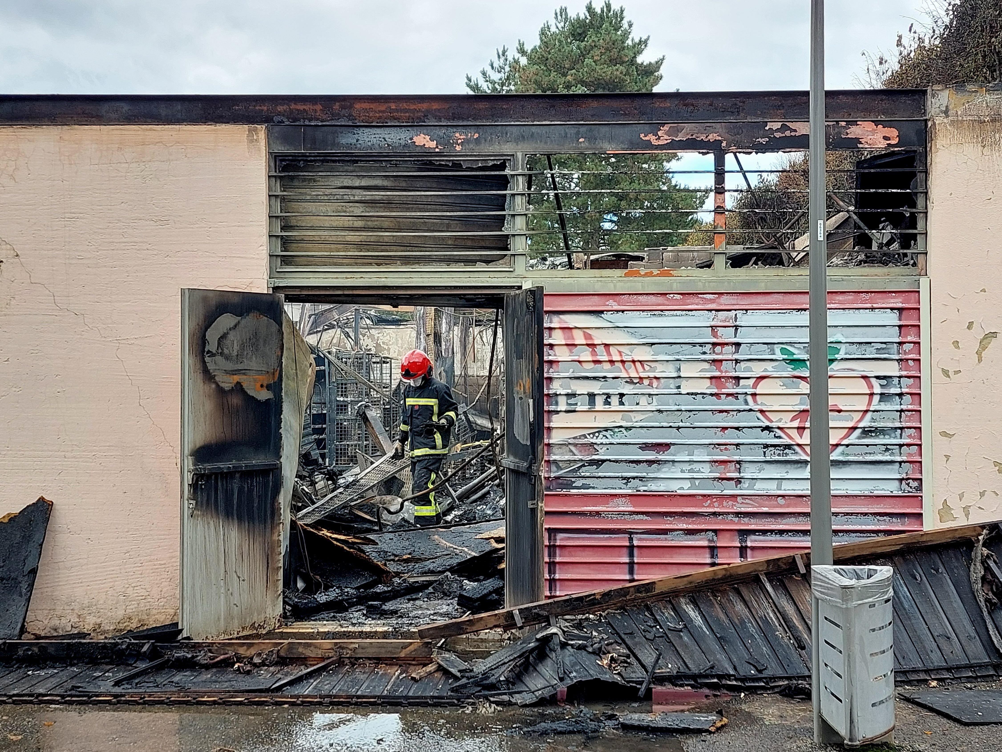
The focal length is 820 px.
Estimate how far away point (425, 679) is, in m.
5.398
